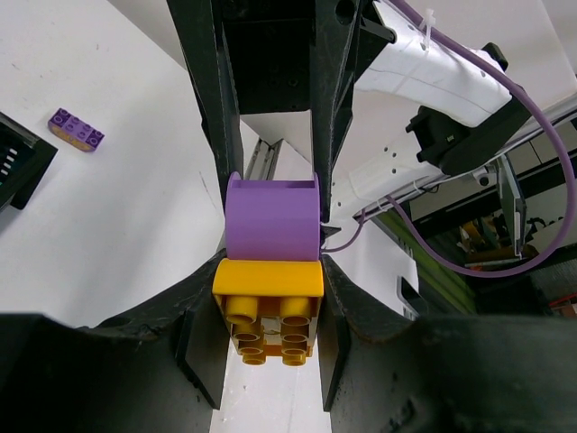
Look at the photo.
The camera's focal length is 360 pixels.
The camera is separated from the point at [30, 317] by 3.7 cm.
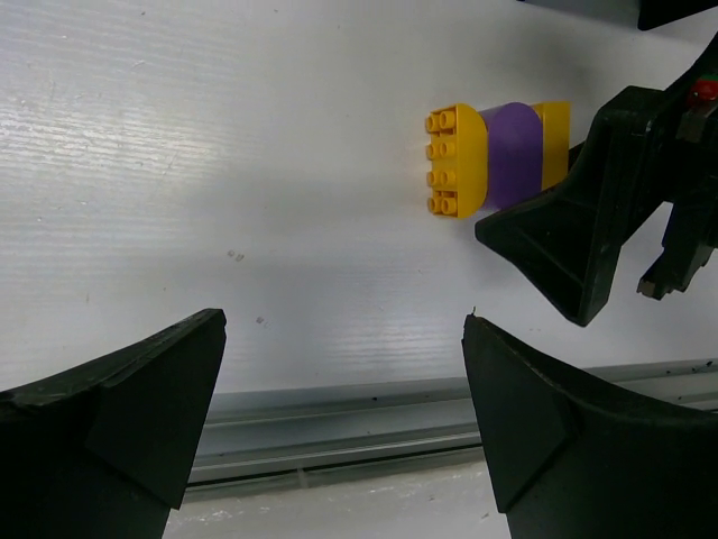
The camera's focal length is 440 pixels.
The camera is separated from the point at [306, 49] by 23.7 cm.
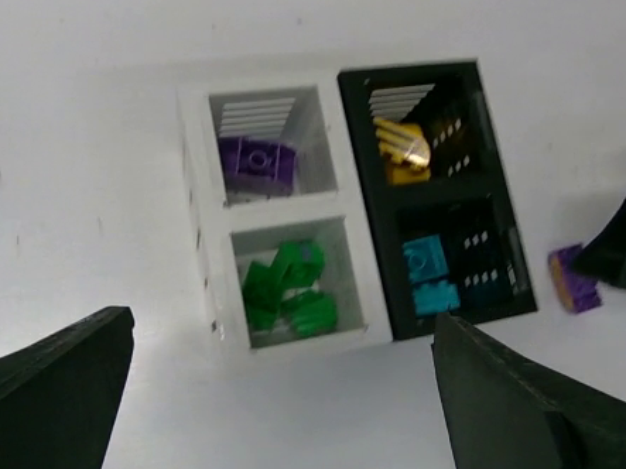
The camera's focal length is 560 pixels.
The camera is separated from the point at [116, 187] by 46.2 cm.
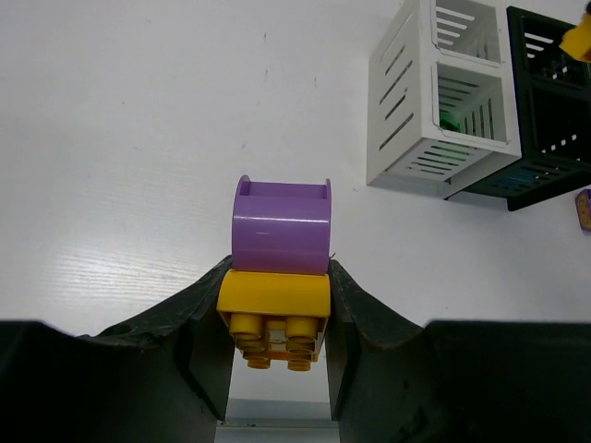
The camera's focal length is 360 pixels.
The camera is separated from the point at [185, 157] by 40.3 cm.
